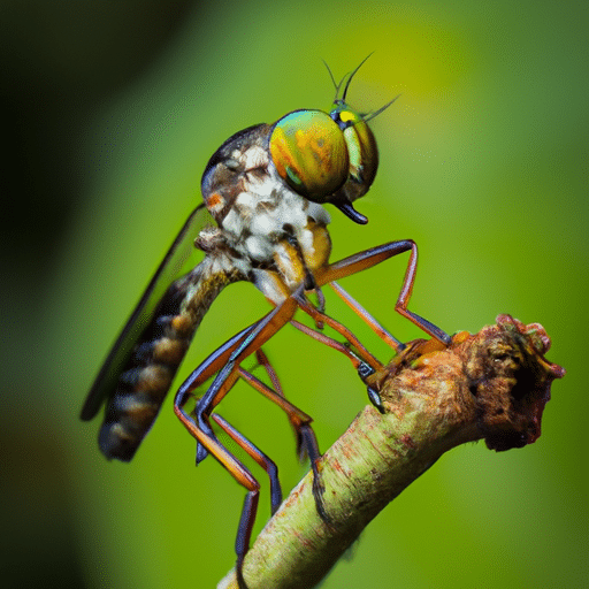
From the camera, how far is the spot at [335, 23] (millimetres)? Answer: It's about 29 millimetres away.
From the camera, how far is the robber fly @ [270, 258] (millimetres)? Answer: It's about 25 millimetres away.
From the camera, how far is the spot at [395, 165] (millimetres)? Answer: It's about 27 millimetres away.
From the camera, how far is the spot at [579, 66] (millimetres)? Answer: It's about 27 millimetres away.
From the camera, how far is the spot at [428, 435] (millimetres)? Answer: It's about 19 millimetres away.
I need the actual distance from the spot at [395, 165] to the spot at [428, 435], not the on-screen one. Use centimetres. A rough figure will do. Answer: Straight line: 1 centimetre.
